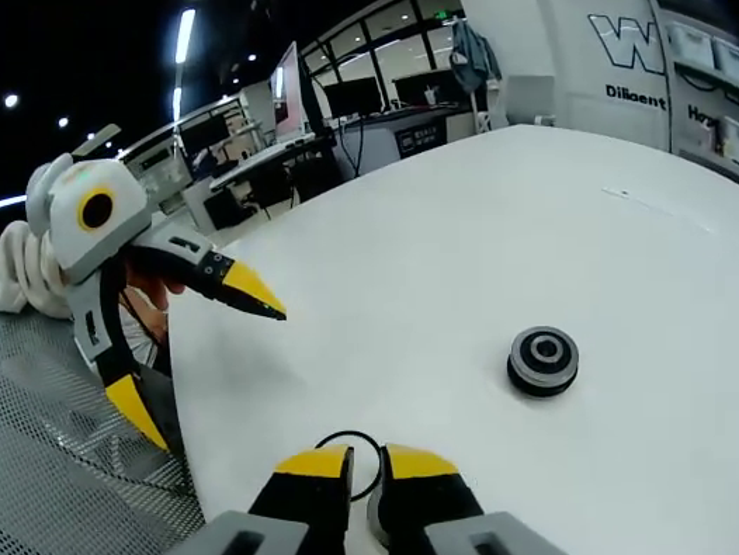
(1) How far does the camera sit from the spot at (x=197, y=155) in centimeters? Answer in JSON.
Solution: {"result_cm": 303.4}
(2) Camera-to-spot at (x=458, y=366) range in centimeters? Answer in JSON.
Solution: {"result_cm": 17.1}
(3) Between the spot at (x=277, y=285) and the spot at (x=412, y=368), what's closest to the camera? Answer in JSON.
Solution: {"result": "spot at (x=412, y=368)"}
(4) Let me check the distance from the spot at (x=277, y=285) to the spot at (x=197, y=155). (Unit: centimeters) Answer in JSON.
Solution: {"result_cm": 373.5}
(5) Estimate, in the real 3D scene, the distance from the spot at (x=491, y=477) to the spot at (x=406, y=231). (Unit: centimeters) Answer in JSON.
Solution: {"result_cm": 27.3}
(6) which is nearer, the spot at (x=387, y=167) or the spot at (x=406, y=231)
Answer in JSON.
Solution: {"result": "spot at (x=406, y=231)"}
